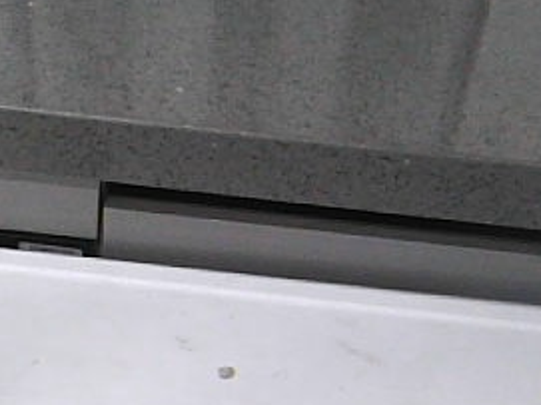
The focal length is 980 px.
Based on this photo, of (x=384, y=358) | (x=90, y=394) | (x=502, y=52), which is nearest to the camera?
(x=90, y=394)

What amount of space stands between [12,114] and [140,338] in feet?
0.461

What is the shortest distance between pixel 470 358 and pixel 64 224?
245mm

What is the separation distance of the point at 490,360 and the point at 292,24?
0.270 meters

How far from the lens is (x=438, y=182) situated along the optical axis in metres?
0.544

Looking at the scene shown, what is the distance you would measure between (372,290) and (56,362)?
195 millimetres

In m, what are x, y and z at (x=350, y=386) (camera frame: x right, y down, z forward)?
(0.041, 0.095, 0.511)

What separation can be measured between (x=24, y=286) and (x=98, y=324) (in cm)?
5.4

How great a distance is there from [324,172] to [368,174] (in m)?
0.024

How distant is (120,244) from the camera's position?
58.8 cm

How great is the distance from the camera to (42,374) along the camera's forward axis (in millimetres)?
486

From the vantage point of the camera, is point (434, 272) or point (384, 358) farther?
point (434, 272)

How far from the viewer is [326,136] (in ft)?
1.781

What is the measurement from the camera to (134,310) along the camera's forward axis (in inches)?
21.34

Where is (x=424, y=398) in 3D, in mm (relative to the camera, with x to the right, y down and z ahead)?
(78, 100, 511)

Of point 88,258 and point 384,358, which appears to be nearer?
point 384,358

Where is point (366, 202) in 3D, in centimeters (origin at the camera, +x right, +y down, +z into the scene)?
(5.2, 0.0, 55.1)

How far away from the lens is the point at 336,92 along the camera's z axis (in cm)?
59.5

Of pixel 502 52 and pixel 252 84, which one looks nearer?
pixel 252 84

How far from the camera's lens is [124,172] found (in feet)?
1.788

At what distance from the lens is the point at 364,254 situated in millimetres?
589

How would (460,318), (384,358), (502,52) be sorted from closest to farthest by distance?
(384,358), (460,318), (502,52)

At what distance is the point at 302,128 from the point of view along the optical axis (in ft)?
1.794
